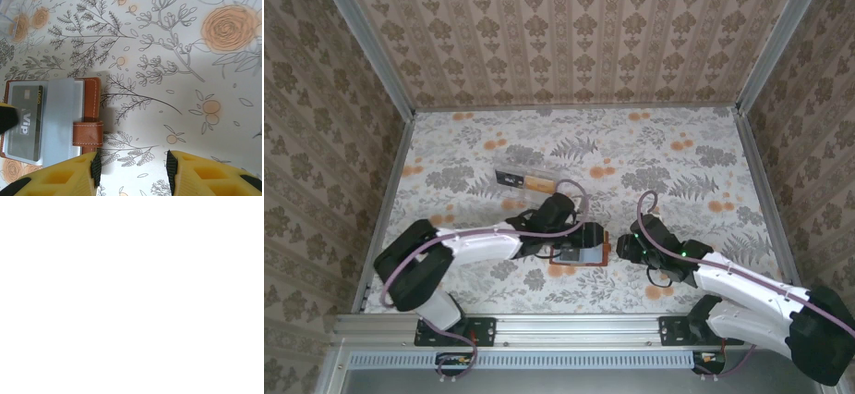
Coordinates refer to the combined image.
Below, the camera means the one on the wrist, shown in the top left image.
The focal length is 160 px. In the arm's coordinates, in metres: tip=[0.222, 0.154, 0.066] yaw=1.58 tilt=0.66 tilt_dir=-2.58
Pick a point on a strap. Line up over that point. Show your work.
Strap: at (88, 132)
Going straight down, the gripper lands at: (156, 143)
Gap right in the picture ≈ -0.053 m
Gap up in the picture ≈ 0.011 m
Picture right, in the arm's axes = (cos(yaw), sin(yaw)) = (cos(1.58), sin(1.58)) = (-0.009, 1.000)
Picture up, in the arm's axes = (-sin(yaw), cos(yaw)) = (-1.000, -0.009)
Move = gap right × picture right + gap up × picture up = -0.053 × (-0.009, 1.000) + 0.011 × (-1.000, -0.009) = (-0.011, -0.053) m
Goal = tip + move = (0.222, 0.154) + (-0.011, -0.053) = (0.211, 0.101) m
Length of the move = √((-0.011)² + (-0.053)²) = 0.054 m
Lined up before moving (within 0.02 m)? 0.054 ≥ 0.02, so no
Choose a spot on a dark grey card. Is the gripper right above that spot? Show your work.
Dark grey card: at (24, 123)
Going straight down, the gripper lands at: (156, 143)
Gap right in the picture ≈ -0.153 m
Gap up in the picture ≈ 0.018 m
Picture right, in the arm's axes = (cos(yaw), sin(yaw)) = (cos(1.58), sin(1.58)) = (-0.009, 1.000)
Picture up, in the arm's axes = (-sin(yaw), cos(yaw)) = (-1.000, -0.009)
Move = gap right × picture right + gap up × picture up = -0.153 × (-0.009, 1.000) + 0.018 × (-1.000, -0.009) = (-0.017, -0.153) m
Goal = tip + move = (0.222, 0.154) + (-0.017, -0.153) = (0.205, 0.001) m
Length of the move = √((-0.017)² + (-0.153)²) = 0.154 m
Lined up (within 0.02 m)? 0.154 ≥ 0.02, so no
